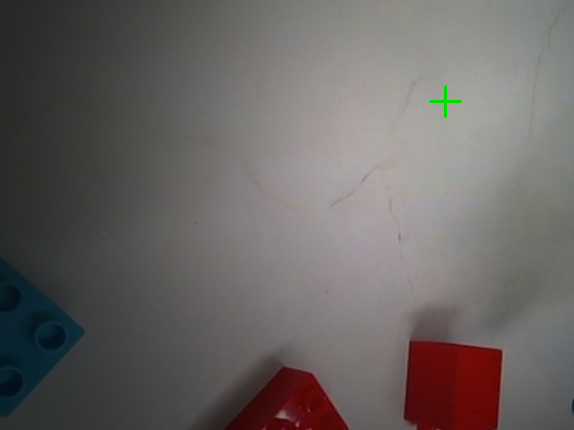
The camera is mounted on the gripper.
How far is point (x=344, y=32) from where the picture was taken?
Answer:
About 0.261 meters
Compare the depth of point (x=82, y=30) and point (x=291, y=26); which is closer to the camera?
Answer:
Point (x=82, y=30)
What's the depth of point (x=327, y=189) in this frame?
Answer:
About 0.248 meters
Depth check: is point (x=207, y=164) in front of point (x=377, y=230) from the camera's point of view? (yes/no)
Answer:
Yes
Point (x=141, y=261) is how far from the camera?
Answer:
About 0.198 meters
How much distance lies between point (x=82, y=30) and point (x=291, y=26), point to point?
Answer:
About 0.087 meters
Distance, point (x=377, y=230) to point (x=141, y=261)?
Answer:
About 0.114 meters
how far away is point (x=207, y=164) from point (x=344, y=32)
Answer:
About 0.096 meters
